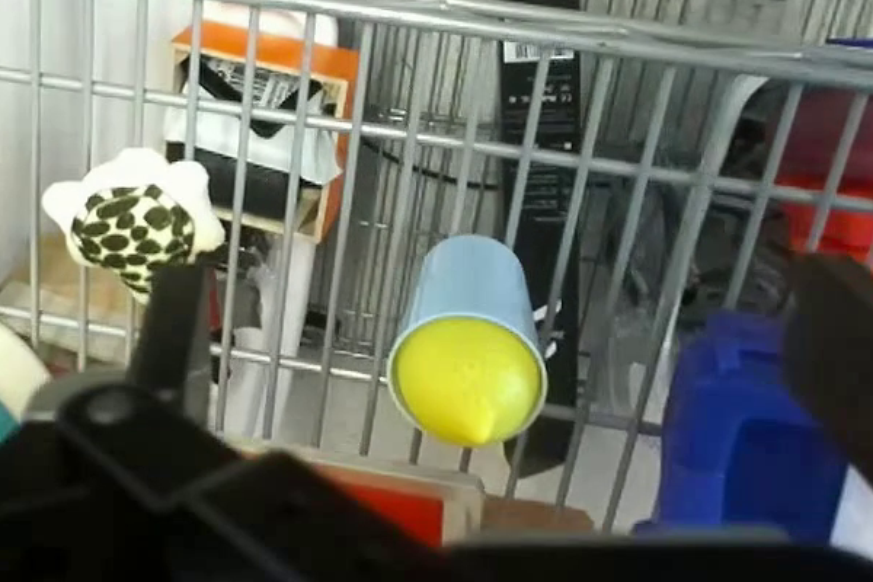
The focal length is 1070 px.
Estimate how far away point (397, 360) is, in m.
0.325
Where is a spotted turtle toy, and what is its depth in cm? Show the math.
Pixel: (136, 224)
Opposite edges: (73, 258), (207, 178)
Apparent span = sqrt((207 - 73)**2 + (258 - 178)**2) = 156 px
Physical span ~ 5.6 cm
Distance from the camera = focal length * physical span / apparent span = 1070 * 5.6 / 156 = 38.4 cm
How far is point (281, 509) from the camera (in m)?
0.091
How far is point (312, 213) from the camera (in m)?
0.799
